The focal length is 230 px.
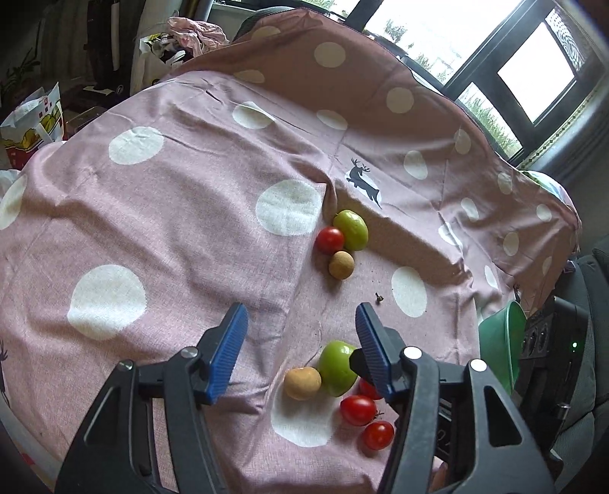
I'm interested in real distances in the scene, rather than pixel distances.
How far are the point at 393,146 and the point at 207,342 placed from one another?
1.561ft

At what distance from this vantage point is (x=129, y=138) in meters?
0.191

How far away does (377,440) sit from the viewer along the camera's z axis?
0.137 meters

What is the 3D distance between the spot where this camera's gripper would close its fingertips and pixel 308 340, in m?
0.069

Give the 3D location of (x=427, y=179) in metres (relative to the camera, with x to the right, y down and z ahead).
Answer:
(0.259, -0.146, 0.430)

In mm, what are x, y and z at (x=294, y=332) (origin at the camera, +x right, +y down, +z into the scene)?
(-9, 69, 183)

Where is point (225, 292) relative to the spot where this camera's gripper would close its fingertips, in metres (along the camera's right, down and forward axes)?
(-0.058, -0.003, 0.031)

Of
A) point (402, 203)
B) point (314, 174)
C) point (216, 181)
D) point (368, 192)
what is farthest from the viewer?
point (402, 203)

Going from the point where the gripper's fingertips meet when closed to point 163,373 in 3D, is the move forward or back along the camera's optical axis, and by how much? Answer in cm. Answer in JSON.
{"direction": "back", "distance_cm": 6.5}

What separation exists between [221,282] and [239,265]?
0.021m

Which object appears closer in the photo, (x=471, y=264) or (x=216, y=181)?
(x=216, y=181)

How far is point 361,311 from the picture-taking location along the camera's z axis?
11.2cm

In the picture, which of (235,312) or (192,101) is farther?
(192,101)

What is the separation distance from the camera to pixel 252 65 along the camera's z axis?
0.384 meters

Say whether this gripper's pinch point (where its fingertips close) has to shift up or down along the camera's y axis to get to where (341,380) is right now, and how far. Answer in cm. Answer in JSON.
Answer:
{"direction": "down", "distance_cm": 6.2}

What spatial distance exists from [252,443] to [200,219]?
18.1 centimetres

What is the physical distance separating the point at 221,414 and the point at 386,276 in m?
0.228

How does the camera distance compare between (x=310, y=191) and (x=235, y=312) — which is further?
(x=310, y=191)

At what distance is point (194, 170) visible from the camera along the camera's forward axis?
8.28 inches

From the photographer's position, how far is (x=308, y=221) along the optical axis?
0.211m

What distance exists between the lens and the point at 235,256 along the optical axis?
0.597 feet

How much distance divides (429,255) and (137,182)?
35.9cm

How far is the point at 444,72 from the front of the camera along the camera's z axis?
76.4cm

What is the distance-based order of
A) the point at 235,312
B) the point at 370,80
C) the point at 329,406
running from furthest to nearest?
the point at 370,80, the point at 329,406, the point at 235,312

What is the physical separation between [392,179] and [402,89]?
24.1 cm

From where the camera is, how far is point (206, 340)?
8.5 centimetres

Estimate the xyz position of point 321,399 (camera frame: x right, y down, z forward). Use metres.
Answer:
(0.013, 0.123, 0.160)
